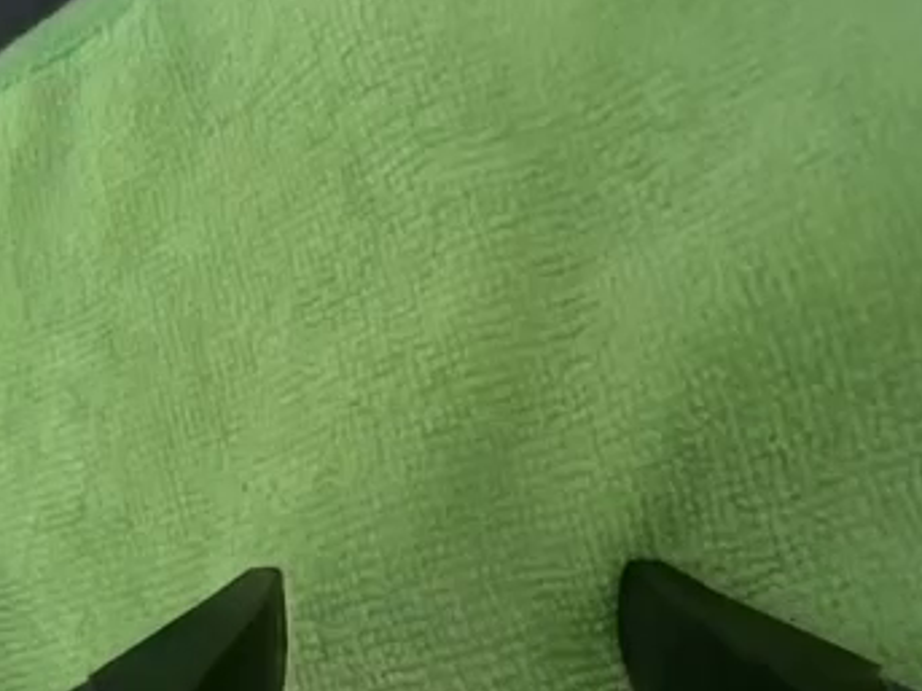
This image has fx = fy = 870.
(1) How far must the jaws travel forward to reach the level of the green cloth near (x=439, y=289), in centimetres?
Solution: 2.5 centimeters
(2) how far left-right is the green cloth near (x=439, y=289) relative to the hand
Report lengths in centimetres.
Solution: 0.3 centimeters left
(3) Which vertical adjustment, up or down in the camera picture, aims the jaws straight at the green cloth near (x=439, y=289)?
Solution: Up
